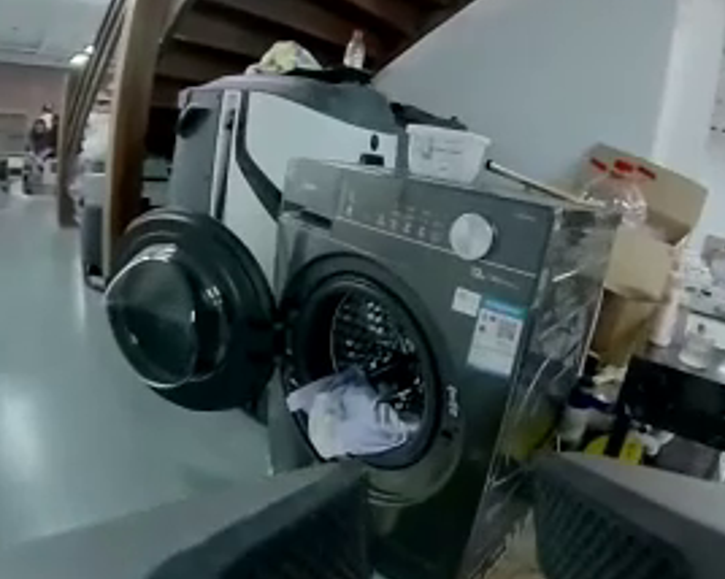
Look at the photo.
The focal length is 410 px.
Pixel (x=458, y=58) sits 78.7 in from the camera.
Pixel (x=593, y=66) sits 61.2 in from the camera.
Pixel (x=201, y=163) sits 49.6 in from the camera.
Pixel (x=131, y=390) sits 55.7 in from the camera.
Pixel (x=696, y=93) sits 64.7 in from the camera.
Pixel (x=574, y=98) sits 65.1 in from the camera.
